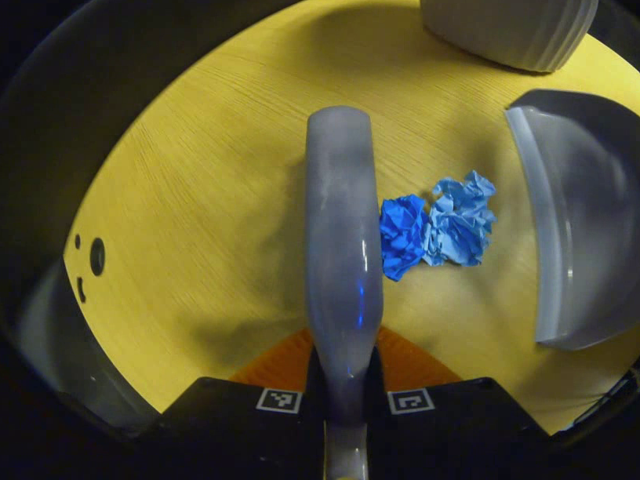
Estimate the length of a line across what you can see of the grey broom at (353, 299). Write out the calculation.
Physical span ~ 3.4 cm
Edge pixels: (305, 299), (383, 299)
Span in pixels = 383 - 305 = 78 px
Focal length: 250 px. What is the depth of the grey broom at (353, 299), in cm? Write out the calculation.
Distance = focal length * physical span / span in pixels = 250 * 3.4 / 78 = 10.9 cm
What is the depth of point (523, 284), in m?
0.146
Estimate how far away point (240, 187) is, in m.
0.188
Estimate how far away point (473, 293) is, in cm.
14.9
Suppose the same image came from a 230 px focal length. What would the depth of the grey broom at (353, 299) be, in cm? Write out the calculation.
Distance = focal length * physical span / span in pixels = 230 * 3.4 / 78 = 10.0 cm
